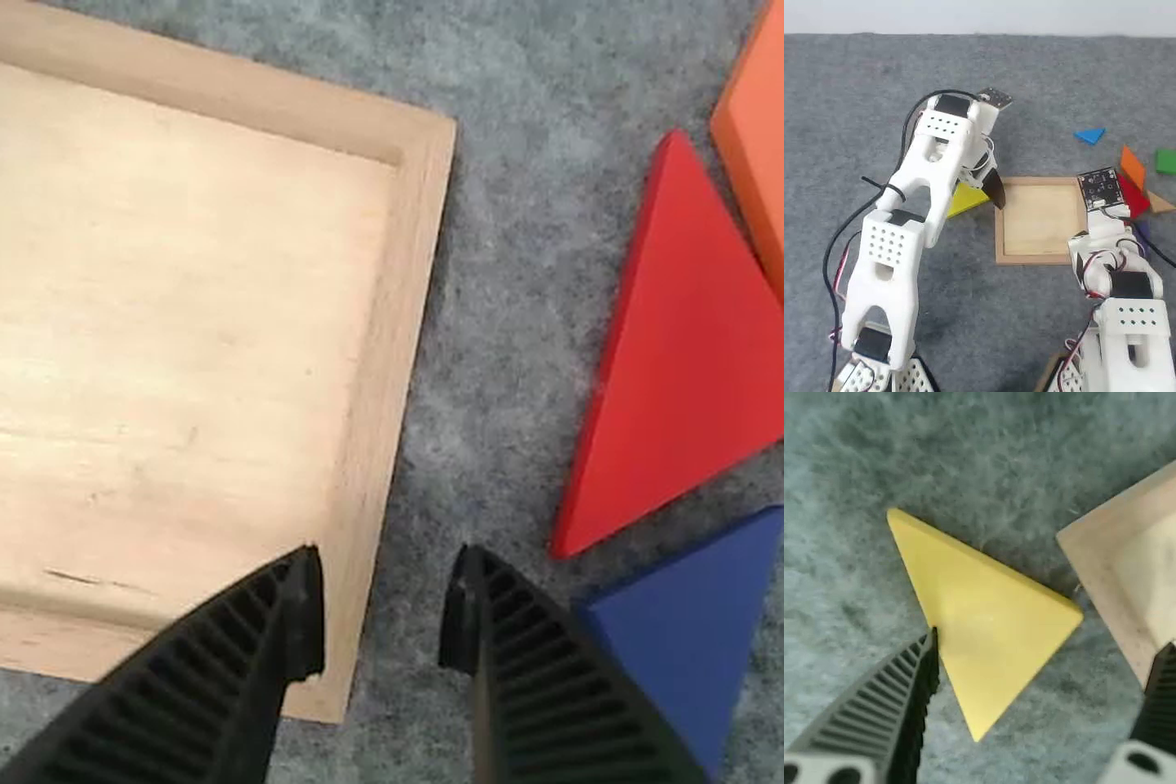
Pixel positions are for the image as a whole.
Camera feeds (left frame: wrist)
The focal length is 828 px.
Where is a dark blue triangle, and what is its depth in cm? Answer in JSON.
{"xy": [696, 617], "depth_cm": 16.4}
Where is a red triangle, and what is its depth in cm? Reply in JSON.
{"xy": [696, 350], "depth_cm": 17.2}
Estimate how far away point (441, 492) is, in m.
0.169
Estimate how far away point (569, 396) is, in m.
0.176
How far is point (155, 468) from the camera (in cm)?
16.0
